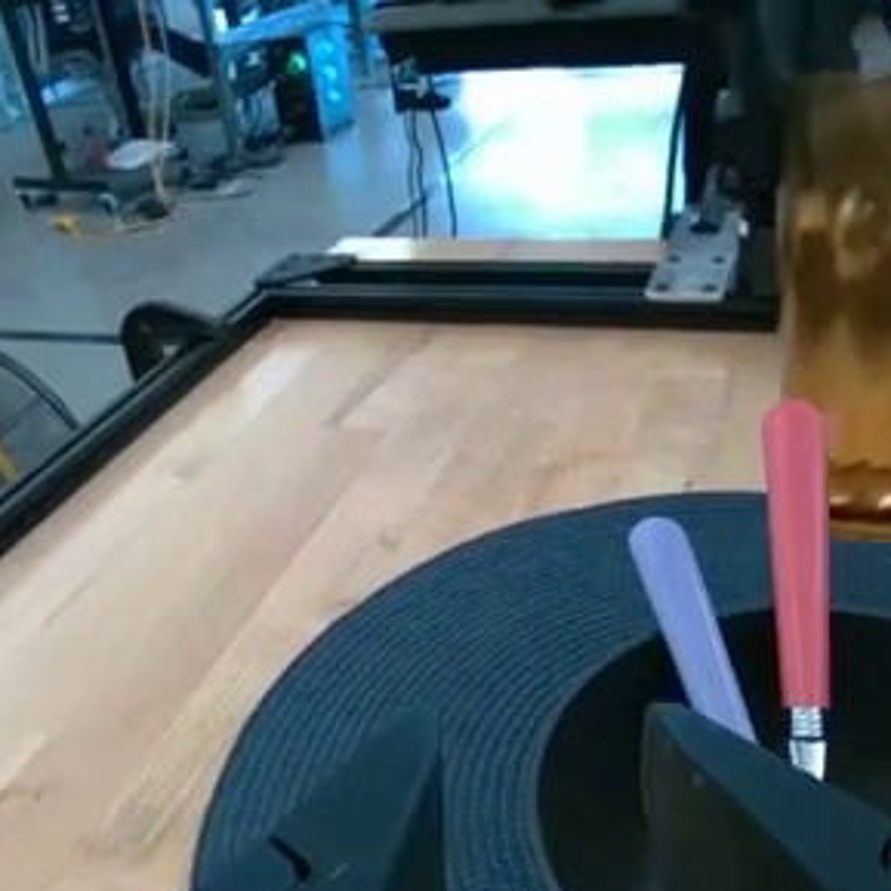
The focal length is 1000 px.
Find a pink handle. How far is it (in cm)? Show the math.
Position in the image: (793, 420)
Edges: (792, 401), (805, 703)
Apparent size = √((805 - 792)² + (703 - 401)²) = 302 px
Actual size ≈ 9.1 cm
Distance from the camera = focal length × actual size / apparent size = 1000 × 9.1 / 302 = 30.1 cm
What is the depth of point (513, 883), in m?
0.32
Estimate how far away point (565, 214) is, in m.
2.98
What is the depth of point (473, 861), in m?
0.33
